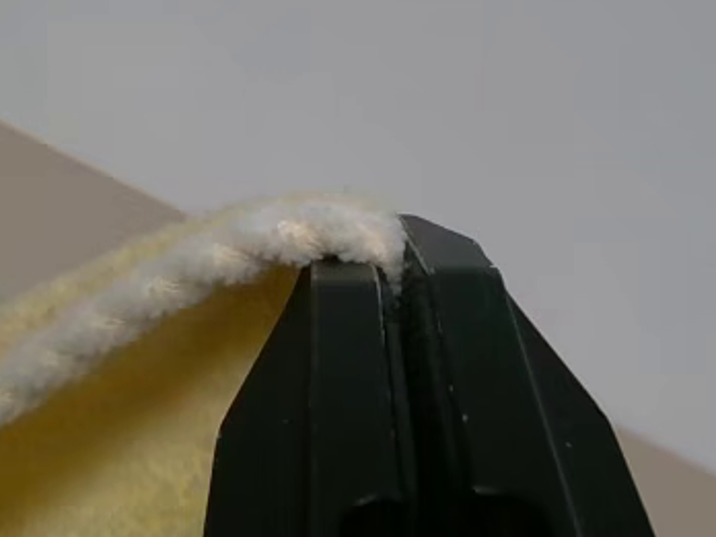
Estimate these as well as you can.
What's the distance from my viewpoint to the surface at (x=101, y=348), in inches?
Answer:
3.3
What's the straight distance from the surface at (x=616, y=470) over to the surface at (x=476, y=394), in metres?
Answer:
0.012
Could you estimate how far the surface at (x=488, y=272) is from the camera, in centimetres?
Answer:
8.1
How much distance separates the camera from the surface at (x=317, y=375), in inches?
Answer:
2.7
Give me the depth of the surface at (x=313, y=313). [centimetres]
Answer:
7.6
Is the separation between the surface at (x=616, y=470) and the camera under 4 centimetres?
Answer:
nope
